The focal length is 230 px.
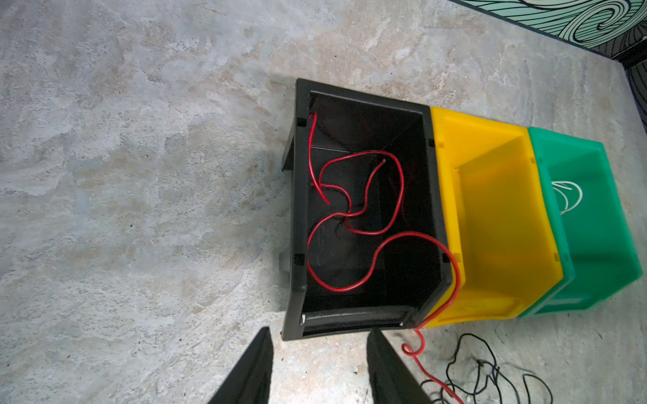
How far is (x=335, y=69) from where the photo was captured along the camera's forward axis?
0.917 feet

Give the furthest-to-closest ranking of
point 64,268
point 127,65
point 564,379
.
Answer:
point 564,379
point 127,65
point 64,268

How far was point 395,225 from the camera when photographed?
21.9 centimetres

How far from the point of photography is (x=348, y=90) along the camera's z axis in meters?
0.179

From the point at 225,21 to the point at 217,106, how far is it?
10.1cm

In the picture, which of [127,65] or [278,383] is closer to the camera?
[278,383]

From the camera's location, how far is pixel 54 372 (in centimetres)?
15.7

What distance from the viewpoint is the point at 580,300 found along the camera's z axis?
0.837ft

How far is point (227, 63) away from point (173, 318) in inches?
9.28

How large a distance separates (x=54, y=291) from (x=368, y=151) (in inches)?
11.19

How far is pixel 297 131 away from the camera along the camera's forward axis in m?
0.159

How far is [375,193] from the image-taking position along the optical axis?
25.3 cm

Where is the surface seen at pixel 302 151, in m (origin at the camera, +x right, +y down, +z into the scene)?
(-0.012, -0.036, 0.157)

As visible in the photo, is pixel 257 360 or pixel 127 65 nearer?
pixel 257 360

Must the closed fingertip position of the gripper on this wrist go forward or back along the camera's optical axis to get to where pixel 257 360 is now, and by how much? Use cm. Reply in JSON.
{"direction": "back", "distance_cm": 2.2}

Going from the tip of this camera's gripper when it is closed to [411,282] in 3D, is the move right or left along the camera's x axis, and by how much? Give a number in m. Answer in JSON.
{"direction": "right", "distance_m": 0.080}

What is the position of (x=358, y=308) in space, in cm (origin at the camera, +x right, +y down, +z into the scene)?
(3.1, 7.4, 17.9)

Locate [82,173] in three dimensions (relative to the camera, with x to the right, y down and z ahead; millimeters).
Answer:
(-194, -27, 186)

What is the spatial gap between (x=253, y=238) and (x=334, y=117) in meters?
0.125

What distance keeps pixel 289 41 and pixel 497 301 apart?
344 mm

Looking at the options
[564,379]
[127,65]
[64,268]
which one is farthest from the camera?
[564,379]

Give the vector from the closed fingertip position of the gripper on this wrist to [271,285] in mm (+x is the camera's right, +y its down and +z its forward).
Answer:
(-42, 16, 113)

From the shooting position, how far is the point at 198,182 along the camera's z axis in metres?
0.209

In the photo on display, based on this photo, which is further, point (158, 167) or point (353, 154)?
point (353, 154)

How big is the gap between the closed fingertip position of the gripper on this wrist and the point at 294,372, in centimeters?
13.4

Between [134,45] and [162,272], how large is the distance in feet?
0.675

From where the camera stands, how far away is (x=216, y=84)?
234mm
